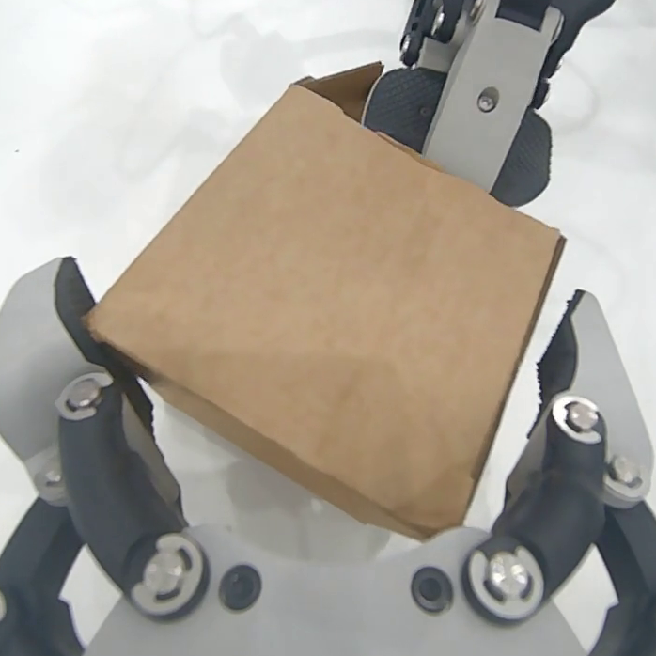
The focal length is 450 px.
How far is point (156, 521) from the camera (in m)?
0.066
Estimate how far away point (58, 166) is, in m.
0.188
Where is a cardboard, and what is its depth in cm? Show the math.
Position in the image: (340, 304)
Edge pixels: (210, 177), (493, 433)
Span in the image = sqrt((493 - 210)**2 + (433 - 177)**2) = 382 px
True span ~ 8.7 cm
Depth = focal length * true span / span in the image = 450 * 8.7 / 382 = 10.2 cm
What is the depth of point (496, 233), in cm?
11.0
